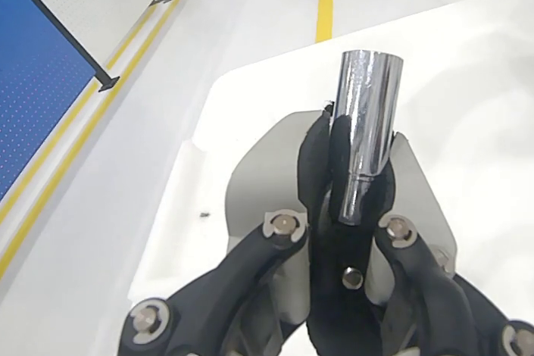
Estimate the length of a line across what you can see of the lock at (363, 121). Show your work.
Physical span: about 5.2 cm
Edge pixels: (349, 225), (373, 51)
Apparent span = sqrt((373 - 349)^2 + (225 - 51)^2) = 176 px
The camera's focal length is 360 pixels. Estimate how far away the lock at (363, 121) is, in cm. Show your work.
Depth = focal length * physical span / apparent span = 360 * 5.2 / 176 = 10.6 cm
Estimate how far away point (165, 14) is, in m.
3.476
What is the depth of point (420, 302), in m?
0.075
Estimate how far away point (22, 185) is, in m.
2.097
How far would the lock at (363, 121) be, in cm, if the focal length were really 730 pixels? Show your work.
Depth = focal length * physical span / apparent span = 730 * 5.2 / 176 = 21.6 cm
